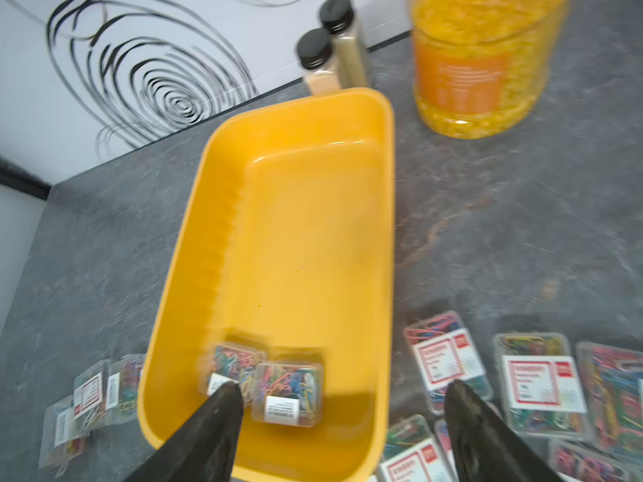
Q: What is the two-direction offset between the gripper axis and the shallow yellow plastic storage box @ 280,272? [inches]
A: 3.2 inches left / 3.7 inches down
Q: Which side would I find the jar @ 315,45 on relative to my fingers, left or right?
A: Left
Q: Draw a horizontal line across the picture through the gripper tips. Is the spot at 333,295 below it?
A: No
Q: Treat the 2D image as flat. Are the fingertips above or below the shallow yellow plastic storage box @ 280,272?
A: Below
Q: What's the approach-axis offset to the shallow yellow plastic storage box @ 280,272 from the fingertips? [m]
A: Roughly 0.222 meters
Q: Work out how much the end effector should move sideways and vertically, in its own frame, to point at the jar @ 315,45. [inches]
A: 1.3 inches left / 5.3 inches up
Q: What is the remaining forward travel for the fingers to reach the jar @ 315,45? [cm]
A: Roughly 29.0 centimeters
